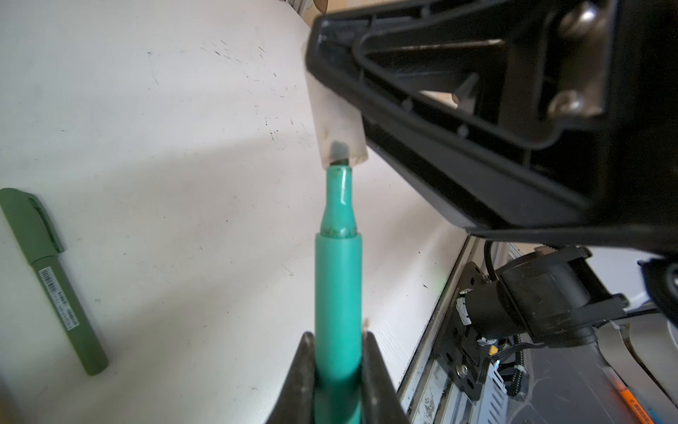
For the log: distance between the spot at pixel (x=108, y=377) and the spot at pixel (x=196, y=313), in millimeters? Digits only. 55
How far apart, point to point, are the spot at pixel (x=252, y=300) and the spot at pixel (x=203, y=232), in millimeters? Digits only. 75
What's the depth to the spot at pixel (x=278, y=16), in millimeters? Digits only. 547
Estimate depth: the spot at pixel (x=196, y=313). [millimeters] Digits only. 186
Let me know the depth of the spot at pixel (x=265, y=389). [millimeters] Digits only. 185
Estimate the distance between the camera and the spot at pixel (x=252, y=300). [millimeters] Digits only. 212
